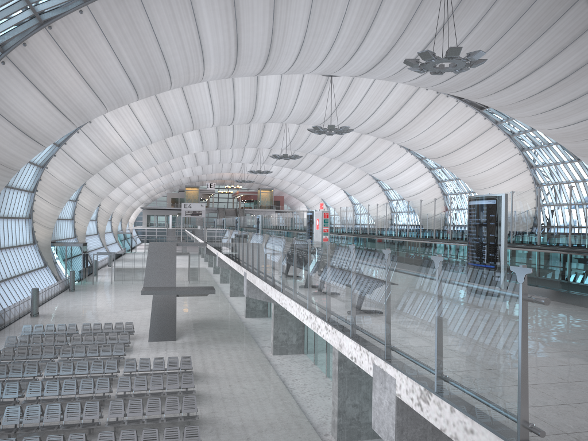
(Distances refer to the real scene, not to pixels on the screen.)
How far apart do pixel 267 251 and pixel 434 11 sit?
2296cm

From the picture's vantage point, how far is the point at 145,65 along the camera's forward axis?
1094 inches

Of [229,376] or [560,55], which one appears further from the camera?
[560,55]

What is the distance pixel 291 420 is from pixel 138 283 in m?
38.5

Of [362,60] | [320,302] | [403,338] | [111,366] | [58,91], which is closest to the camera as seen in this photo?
[403,338]

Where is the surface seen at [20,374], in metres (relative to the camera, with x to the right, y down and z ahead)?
(-10.18, 5.74, 18.95)

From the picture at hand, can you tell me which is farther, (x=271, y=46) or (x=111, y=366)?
(x=271, y=46)

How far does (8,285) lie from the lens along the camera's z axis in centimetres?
3510

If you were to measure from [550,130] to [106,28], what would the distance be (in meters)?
32.6

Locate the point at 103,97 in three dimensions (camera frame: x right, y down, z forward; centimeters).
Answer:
(-1079, -696, 2878)

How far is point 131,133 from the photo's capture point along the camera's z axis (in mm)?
45024

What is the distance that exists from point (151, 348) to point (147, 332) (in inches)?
158

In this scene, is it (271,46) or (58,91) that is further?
(271,46)

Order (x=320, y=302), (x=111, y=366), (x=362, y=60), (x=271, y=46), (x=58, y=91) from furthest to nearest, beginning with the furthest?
(x=362, y=60), (x=271, y=46), (x=58, y=91), (x=111, y=366), (x=320, y=302)

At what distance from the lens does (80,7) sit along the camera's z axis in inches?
909

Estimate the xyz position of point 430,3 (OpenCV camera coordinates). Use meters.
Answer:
(7.53, -11.92, 28.00)

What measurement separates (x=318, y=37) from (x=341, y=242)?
571 inches

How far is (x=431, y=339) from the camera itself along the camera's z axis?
13.1 feet

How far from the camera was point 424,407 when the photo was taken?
411 centimetres

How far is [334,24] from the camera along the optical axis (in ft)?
94.2

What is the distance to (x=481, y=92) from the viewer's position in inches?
1449

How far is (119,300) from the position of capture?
133 feet

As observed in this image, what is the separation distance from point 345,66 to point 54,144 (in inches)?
933
